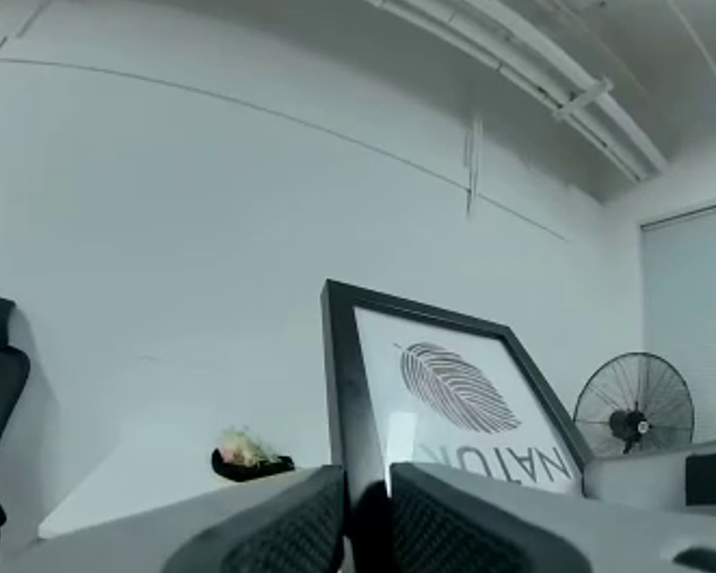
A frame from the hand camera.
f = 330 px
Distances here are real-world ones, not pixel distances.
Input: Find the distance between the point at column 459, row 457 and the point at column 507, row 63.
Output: around 199.8 centimetres
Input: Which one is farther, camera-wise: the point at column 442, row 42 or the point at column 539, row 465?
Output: the point at column 442, row 42
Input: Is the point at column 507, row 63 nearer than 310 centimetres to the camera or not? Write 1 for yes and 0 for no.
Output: 1
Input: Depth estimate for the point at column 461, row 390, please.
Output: around 15.4 centimetres
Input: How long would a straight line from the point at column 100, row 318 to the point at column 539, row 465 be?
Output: around 131.0 centimetres
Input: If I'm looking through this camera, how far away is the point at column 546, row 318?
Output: around 182.1 centimetres
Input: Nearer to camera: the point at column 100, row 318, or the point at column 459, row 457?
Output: the point at column 459, row 457
